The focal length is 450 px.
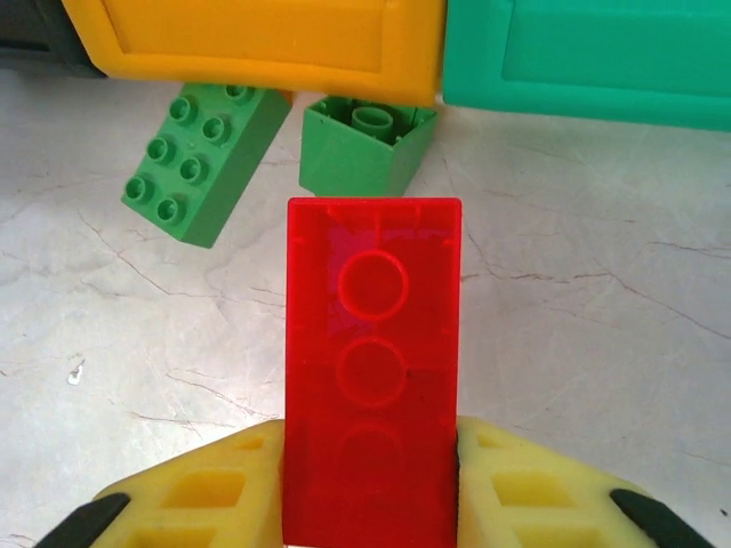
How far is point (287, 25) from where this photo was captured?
127 mm

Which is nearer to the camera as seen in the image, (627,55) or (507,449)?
(507,449)

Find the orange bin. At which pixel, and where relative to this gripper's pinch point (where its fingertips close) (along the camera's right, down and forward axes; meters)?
[263, 46], offset (-0.030, -0.103, 0.040)

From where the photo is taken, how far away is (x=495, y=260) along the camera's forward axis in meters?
0.147

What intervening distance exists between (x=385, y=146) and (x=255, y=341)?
8.6 cm

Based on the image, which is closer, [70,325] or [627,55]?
[627,55]

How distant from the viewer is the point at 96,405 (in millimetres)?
181

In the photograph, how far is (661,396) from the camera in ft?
0.432

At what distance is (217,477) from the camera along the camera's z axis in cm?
7.0

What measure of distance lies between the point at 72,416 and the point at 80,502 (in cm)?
3.4

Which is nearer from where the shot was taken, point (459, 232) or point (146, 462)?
point (459, 232)

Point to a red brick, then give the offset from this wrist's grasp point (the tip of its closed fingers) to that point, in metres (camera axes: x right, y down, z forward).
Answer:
[374,343], offset (0.001, -0.023, -0.011)

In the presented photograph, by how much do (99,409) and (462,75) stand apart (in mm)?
181

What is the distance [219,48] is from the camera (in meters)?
0.137

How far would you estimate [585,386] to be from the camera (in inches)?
5.39

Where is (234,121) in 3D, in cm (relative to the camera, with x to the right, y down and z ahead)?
(-4.3, -5.3, 15.5)

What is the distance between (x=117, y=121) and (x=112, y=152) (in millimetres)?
14

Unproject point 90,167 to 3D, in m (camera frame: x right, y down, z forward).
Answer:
(-0.117, -0.047, 0.193)

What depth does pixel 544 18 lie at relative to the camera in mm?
105
